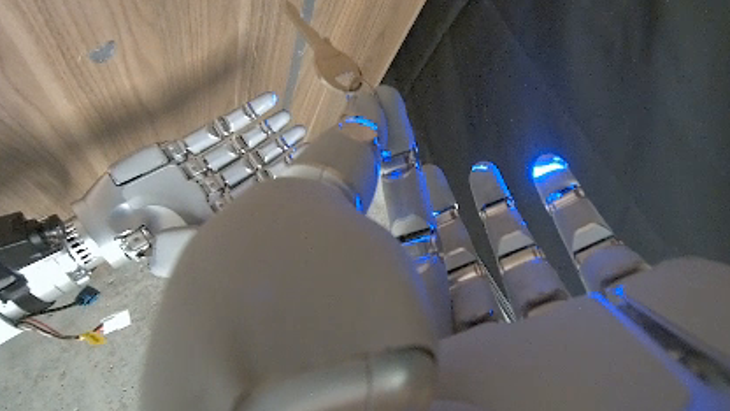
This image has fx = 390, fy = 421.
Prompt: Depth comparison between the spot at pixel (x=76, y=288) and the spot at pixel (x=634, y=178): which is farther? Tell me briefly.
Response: I think the spot at pixel (x=634, y=178).

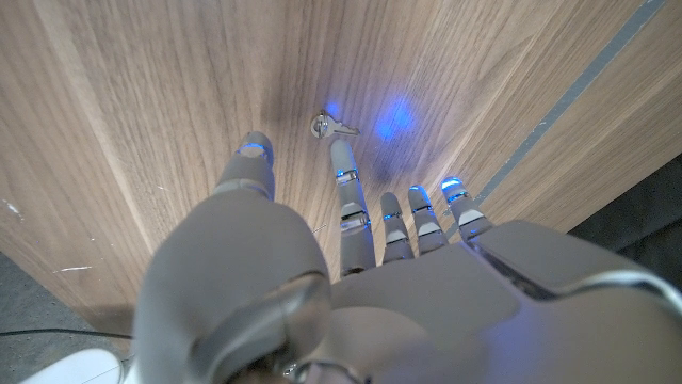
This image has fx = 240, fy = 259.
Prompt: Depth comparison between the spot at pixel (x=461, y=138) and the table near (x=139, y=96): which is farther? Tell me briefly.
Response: I think the spot at pixel (x=461, y=138).

